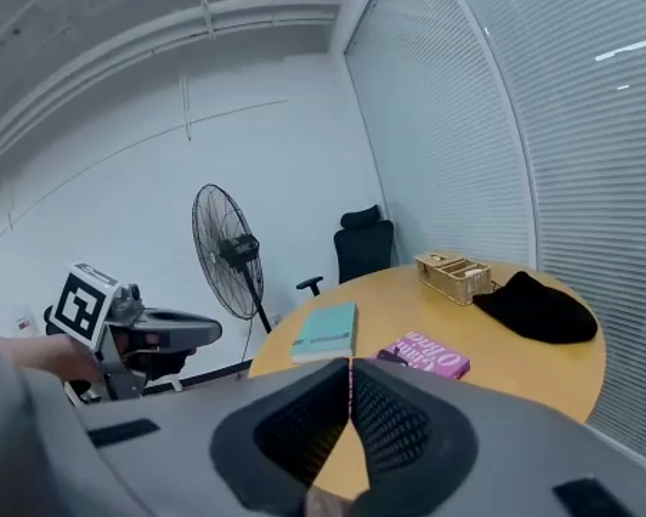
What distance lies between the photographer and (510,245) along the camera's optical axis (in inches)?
25.48

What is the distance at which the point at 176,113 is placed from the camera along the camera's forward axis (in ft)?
4.63

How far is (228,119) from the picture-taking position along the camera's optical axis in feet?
4.90

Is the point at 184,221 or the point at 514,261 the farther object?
the point at 184,221

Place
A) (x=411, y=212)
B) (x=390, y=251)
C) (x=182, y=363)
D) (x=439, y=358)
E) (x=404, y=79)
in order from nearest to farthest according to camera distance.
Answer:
1. (x=182, y=363)
2. (x=439, y=358)
3. (x=404, y=79)
4. (x=411, y=212)
5. (x=390, y=251)

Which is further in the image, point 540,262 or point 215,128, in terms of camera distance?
point 215,128

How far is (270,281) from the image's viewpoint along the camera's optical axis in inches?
67.49

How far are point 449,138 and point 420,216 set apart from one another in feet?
1.64

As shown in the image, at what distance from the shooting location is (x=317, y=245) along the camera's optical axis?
1735 mm

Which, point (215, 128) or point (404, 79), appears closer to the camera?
point (404, 79)

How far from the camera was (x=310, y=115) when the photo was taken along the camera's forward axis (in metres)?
1.57

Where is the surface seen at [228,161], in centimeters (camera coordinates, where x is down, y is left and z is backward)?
(-73.2, 74.0, -153.9)

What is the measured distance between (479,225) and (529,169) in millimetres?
332

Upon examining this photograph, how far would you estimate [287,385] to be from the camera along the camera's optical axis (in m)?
0.08

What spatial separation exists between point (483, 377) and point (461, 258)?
43.7 centimetres

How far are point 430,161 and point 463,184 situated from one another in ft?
0.78

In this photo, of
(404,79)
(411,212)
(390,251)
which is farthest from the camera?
(390,251)

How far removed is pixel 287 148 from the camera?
158.6 cm

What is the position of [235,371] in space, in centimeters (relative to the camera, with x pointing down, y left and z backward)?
(97.3, 77.3, -174.6)

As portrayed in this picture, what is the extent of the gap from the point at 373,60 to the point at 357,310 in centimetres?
148.2

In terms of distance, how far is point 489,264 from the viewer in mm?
734

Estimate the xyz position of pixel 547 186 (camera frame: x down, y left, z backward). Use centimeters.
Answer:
(-22.0, -68.8, -43.7)

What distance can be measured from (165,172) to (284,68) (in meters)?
1.30
